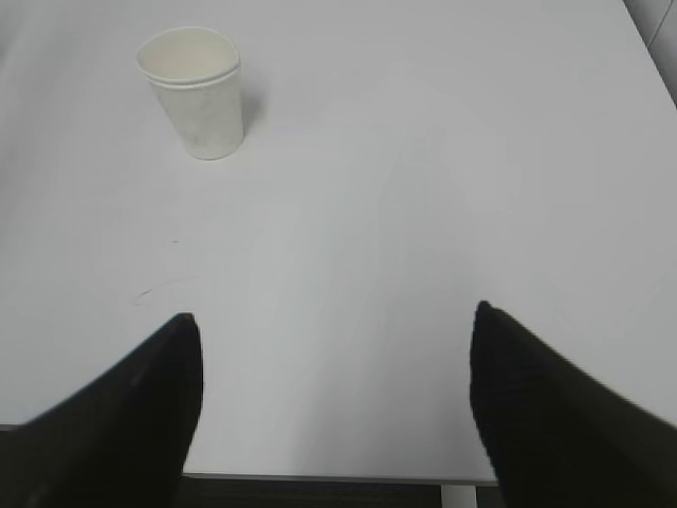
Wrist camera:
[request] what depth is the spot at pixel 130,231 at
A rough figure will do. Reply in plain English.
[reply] Roughly 41 cm.
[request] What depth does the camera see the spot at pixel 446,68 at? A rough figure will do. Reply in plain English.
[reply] Close to 50 cm.
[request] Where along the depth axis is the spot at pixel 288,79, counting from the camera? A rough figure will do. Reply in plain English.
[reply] 50 cm or so.
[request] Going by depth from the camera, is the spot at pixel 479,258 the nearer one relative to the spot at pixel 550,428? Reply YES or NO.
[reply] NO
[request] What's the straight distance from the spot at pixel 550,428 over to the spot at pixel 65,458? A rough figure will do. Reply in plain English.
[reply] About 7 cm, straight-line.
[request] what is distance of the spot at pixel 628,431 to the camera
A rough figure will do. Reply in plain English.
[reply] 7 cm or so.
